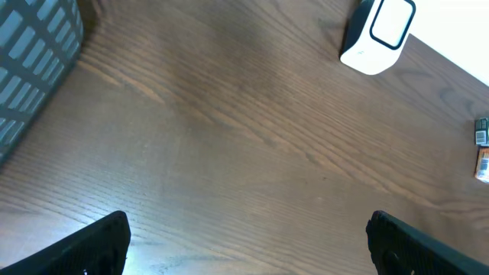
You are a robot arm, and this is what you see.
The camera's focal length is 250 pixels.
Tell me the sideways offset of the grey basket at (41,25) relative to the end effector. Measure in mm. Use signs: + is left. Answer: 166
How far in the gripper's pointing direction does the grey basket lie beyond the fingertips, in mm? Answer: 148
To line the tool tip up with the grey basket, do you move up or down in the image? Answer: up
